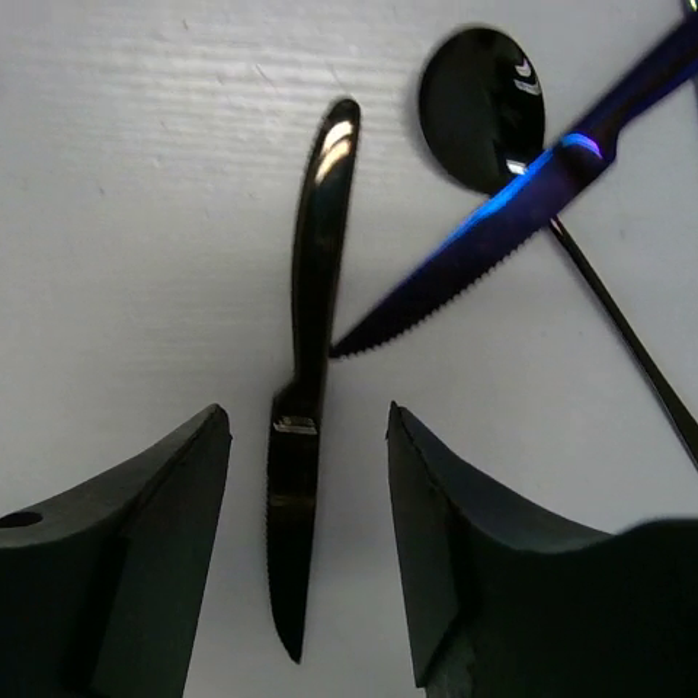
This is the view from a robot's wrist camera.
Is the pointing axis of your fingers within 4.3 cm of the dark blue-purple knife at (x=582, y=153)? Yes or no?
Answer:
No
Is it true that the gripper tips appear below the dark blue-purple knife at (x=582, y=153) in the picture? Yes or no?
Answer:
Yes
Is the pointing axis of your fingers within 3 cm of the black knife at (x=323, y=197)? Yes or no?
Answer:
Yes
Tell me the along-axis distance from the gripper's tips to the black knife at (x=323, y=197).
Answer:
8 cm
